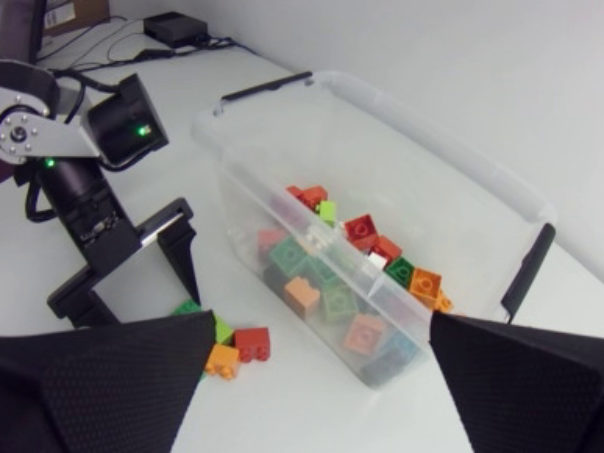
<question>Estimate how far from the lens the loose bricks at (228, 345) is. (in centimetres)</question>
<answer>31.8 cm</answer>
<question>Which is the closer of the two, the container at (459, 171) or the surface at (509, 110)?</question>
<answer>the container at (459, 171)</answer>
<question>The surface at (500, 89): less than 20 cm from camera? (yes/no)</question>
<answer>no</answer>
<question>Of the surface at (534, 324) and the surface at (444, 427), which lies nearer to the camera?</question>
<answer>the surface at (444, 427)</answer>
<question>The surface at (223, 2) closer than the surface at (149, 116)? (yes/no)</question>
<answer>no</answer>
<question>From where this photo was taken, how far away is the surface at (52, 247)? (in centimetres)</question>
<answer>38.6 cm</answer>
